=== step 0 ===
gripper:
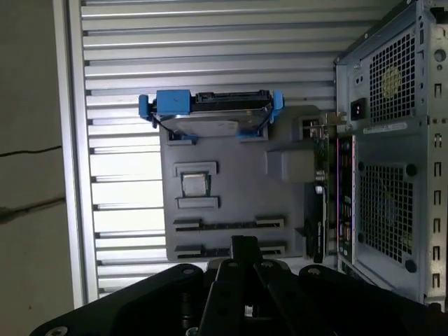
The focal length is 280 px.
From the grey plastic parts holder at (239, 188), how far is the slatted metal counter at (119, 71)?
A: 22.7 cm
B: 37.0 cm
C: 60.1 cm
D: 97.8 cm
A
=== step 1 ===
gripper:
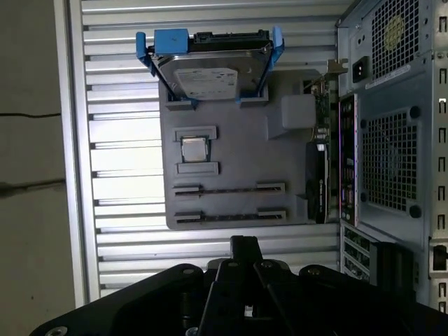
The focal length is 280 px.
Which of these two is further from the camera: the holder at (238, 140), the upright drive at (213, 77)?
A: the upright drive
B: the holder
B
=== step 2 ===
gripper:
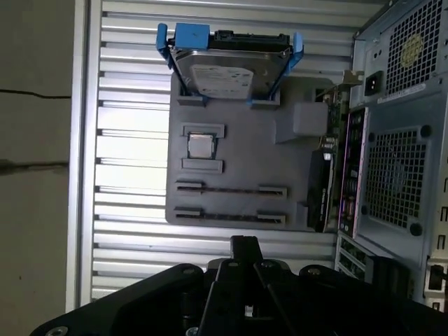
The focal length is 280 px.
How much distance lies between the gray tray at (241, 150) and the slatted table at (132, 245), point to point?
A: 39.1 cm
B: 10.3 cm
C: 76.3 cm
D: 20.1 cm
D
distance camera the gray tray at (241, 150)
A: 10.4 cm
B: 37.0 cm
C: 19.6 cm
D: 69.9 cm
B
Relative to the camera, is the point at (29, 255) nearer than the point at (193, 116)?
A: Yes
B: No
B
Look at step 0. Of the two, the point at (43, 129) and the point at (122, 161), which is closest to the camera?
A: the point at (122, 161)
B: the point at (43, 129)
A
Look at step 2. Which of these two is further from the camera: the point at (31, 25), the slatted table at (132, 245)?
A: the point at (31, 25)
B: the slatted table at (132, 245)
A
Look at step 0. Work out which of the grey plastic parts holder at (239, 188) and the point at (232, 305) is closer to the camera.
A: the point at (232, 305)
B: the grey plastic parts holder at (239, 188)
A
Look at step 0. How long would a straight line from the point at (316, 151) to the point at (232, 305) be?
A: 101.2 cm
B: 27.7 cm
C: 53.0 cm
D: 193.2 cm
B
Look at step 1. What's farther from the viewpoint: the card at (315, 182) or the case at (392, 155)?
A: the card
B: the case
A
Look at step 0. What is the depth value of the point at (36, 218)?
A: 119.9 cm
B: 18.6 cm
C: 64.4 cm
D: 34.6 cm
A
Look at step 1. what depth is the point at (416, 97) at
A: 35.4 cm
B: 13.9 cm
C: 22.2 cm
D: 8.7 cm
C
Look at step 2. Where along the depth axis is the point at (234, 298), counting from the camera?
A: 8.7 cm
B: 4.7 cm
A
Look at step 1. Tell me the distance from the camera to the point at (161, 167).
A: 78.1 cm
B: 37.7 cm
B
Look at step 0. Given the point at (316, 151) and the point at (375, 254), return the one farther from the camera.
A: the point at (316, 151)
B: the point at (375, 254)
A
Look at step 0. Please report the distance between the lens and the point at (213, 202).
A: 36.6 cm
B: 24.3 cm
A
